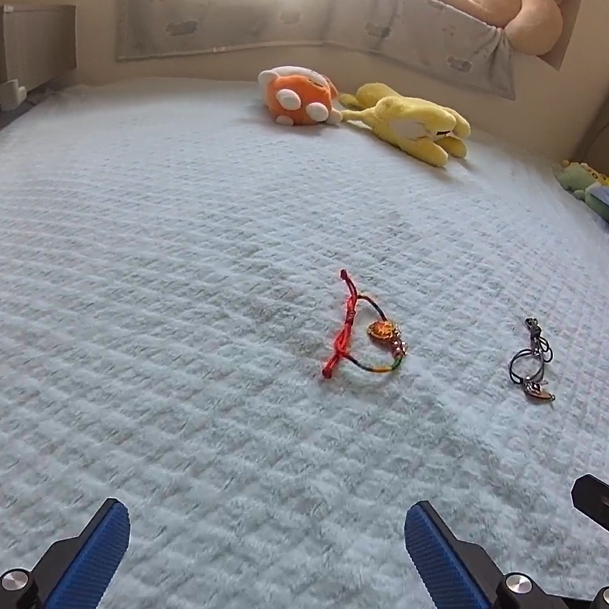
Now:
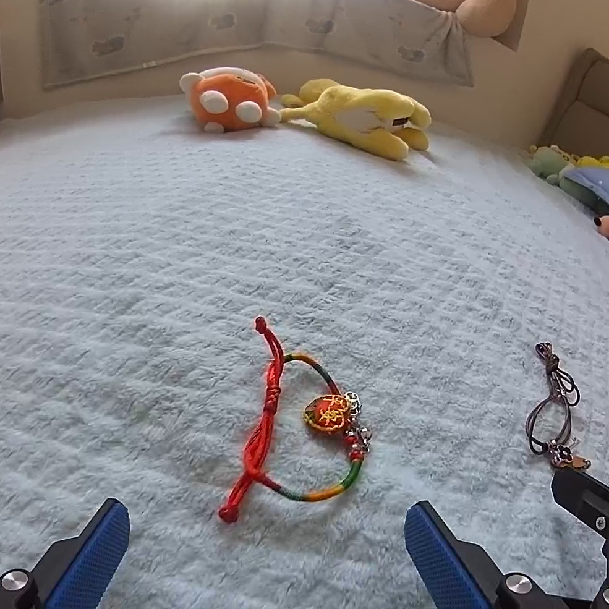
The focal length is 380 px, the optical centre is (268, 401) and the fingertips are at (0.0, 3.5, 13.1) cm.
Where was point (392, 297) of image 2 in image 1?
[424, 272]
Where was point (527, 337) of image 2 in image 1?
[520, 313]
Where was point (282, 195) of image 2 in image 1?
[347, 189]
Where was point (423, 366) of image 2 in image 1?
[441, 317]
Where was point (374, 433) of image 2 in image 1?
[409, 348]
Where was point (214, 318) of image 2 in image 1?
[309, 268]
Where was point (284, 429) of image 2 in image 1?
[356, 336]
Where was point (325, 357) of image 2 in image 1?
[379, 301]
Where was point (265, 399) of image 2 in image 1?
[346, 316]
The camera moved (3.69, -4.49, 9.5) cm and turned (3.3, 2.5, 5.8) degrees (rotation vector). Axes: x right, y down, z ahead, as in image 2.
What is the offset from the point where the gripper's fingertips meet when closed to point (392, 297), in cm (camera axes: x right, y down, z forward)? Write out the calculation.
Same point in image 1: (424, 272)
Lens distortion: too large to triangulate
Estimated depth ≈ 22.0 cm
Right of the camera ≈ 7.6 cm
Down from the camera ≈ -6.4 cm
Offset = (right, down, depth) - fingertips = (7.6, -6.4, 22.0) - (0.0, 3.5, 13.1) = (7.6, -9.9, 8.9) cm
If I closed now, would that point be between the fingertips? no
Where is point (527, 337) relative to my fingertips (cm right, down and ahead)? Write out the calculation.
Same point in image 1: (520, 313)
Lens distortion: too large to triangulate
Estimated depth ≈ 22.0 cm
Right of the camera ≈ 18.2 cm
Down from the camera ≈ -4.4 cm
Offset = (right, down, depth) - fingertips = (18.2, -4.4, 22.0) - (0.0, 3.5, 13.1) = (18.2, -7.9, 8.9) cm
If I closed now, would that point be between the fingertips? no
